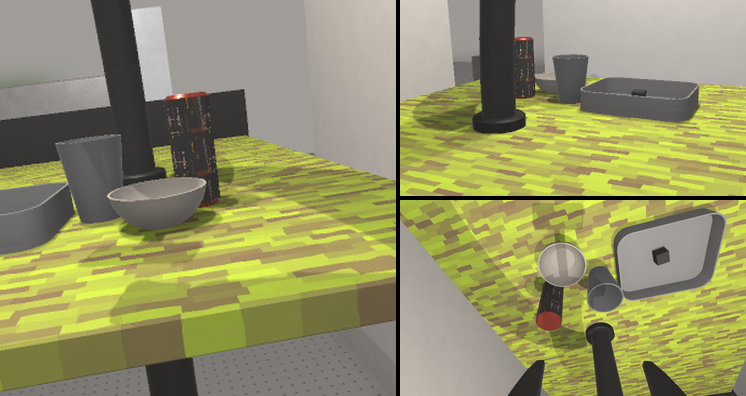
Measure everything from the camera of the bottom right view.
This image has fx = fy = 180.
<question>what depth is the tray at (683, 246) at
No need to be exact.</question>
<answer>405 mm.</answer>
<question>Let me know the depth of the cup at (604, 292). No need to be exact.</question>
<answer>436 mm.</answer>
<question>Camera distance of the surface at (479, 290)? No need to be exact.</question>
<answer>472 mm.</answer>
<question>Which is nearer to us in this shot, the bowl at (562, 264) or the can at (550, 307)?</question>
<answer>The can.</answer>
<question>How far is the surface at (721, 225) from me, looking through this camera? No need to be exact.</question>
<answer>351 mm.</answer>
<question>Between the tray at (683, 246) and the can at (550, 307), what's the distance? No need to be exact.</question>
<answer>328 mm.</answer>
<question>i need the depth for the block at (660, 256)
No need to be exact.</question>
<answer>390 mm.</answer>
<question>Tell me which of the surface at (471, 376) and the surface at (595, 224) is more distant from the lens.</question>
<answer>The surface at (471, 376).</answer>
